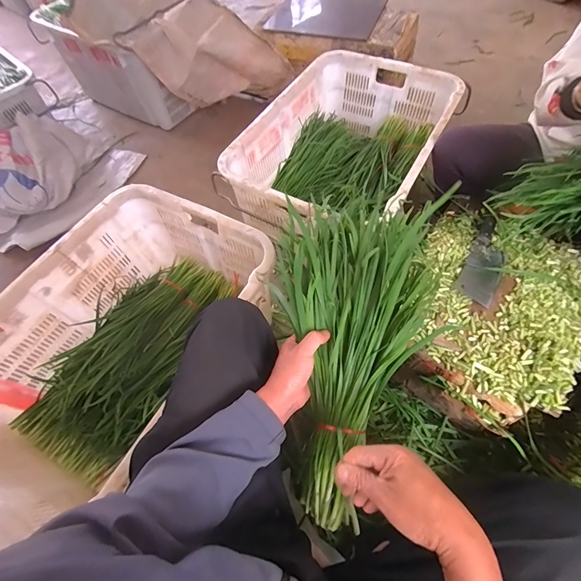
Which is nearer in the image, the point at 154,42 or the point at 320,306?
the point at 320,306

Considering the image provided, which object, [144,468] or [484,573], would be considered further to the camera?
[144,468]

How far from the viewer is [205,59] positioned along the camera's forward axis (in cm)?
136.2

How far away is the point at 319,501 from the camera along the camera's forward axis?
0.448 metres

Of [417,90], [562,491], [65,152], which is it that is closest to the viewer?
[562,491]

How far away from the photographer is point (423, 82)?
106.0 centimetres

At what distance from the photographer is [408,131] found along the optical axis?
1.154 meters

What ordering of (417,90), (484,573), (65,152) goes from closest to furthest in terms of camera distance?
1. (484,573)
2. (417,90)
3. (65,152)

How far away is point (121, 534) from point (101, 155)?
156.2 centimetres

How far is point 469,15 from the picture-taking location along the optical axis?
2.008 meters

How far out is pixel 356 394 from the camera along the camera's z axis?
476 mm

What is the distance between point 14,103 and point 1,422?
1.028 m

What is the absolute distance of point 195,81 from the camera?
141.9 centimetres

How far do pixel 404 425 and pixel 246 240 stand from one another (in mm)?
582

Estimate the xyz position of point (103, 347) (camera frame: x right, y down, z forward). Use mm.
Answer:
(-453, 138, 792)

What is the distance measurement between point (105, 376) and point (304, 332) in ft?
1.777

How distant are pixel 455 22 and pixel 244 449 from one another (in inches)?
103.39

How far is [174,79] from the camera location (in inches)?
53.27

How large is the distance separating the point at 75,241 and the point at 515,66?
218.9 cm

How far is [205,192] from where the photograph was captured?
51.20 inches

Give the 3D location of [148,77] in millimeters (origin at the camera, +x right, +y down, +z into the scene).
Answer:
(-594, -888, 1364)

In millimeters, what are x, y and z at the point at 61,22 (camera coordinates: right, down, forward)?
(-947, -1107, 1349)
